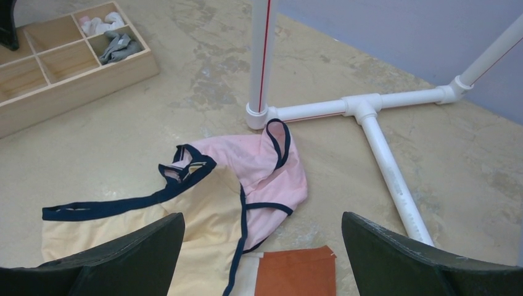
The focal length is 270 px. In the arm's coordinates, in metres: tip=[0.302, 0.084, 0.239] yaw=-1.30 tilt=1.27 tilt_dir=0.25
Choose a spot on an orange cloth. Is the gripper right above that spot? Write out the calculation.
Orange cloth: pixel (296, 271)
Where the gripper would land: (249, 269)
Offset right in the image ≈ 0.057 m
Offset up in the image ≈ -0.004 m
Image right, in the arm's axes = (cos(yaw), sin(yaw)) = (cos(-1.30), sin(-1.30)) = (0.267, -0.964)
Image up, in the arm's axes = (-sin(yaw), cos(yaw)) = (0.964, 0.267)
Move = offset right * image right + offset up * image up = 0.057 * (0.267, -0.964) + (-0.004) * (0.964, 0.267) = (0.011, -0.056) m
Target = tip + move = (0.302, 0.084) + (0.011, -0.056) = (0.313, 0.028) m
Distance to move = sqrt(0.011^2 + (-0.056)^2) = 0.057 m
Lined up (within 0.02 m)? 0.057 >= 0.02, so no
